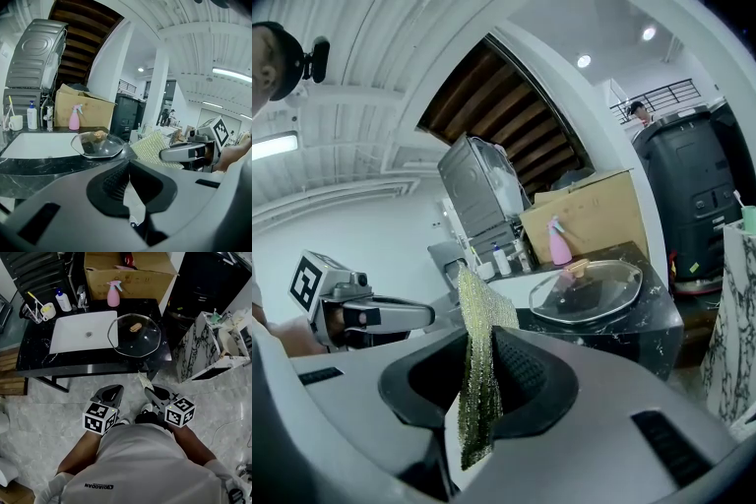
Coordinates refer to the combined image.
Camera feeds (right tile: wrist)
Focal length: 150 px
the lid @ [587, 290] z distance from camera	35 cm
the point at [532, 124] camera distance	156 cm
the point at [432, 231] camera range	257 cm
